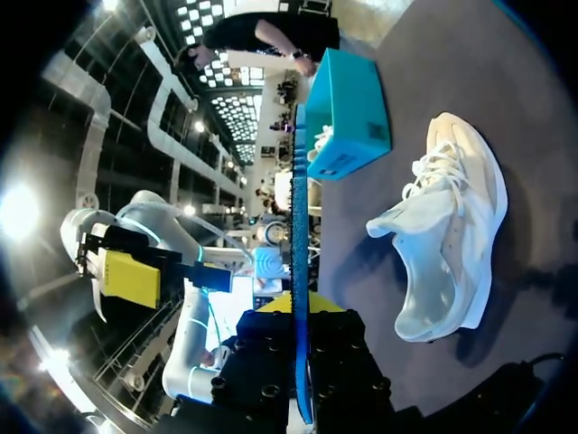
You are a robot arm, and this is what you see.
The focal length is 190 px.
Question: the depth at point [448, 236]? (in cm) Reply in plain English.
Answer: Point [448, 236] is at a depth of 13 centimetres.

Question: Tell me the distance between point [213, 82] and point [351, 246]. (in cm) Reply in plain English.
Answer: The segment joining point [213, 82] and point [351, 246] has a length of 793 centimetres.

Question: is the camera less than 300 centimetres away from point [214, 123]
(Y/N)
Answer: N.

